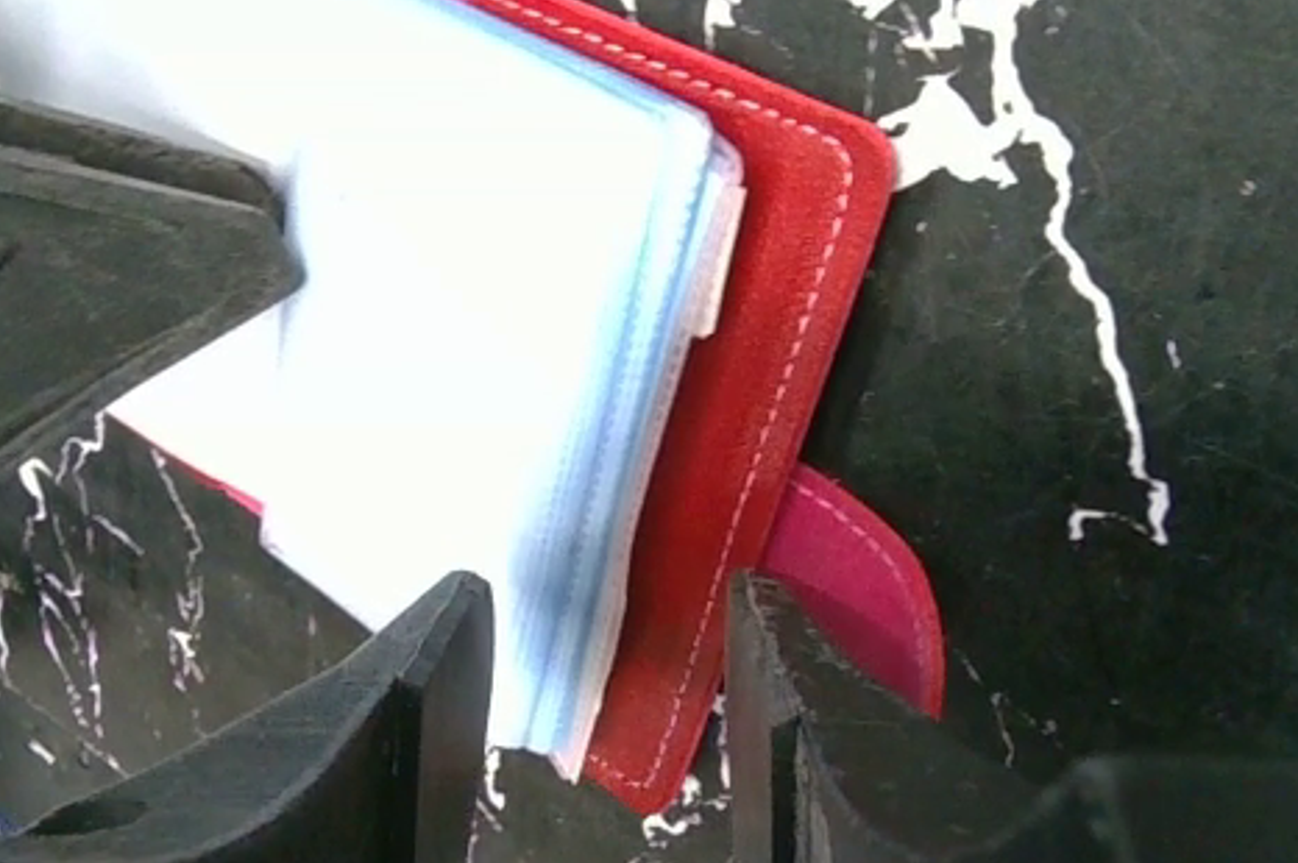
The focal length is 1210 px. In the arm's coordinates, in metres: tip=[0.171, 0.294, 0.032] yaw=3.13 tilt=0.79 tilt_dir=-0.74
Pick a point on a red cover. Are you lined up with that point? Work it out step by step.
Red cover: pixel (814, 151)
Going straight down, the gripper lands at: (652, 569)
Offset right in the picture: about 0.019 m
Offset up in the picture: about 0.054 m
Picture right, in the arm's axes = (cos(yaw), sin(yaw)) = (cos(3.13), sin(3.13)) = (-1.000, 0.012)
Picture up, in the arm's axes = (-sin(yaw), cos(yaw)) = (-0.012, -1.000)
Move = offset right * picture right + offset up * picture up = 0.019 * (-1.000, 0.012) + 0.054 * (-0.012, -1.000) = (-0.020, -0.054) m
Target = tip + move = (0.171, 0.294) + (-0.020, -0.054) = (0.151, 0.240) m
Length of the move = sqrt((-0.020)^2 + (-0.054)^2) = 0.058 m
Lined up (within 0.02 m)? 0.058 >= 0.02, so no
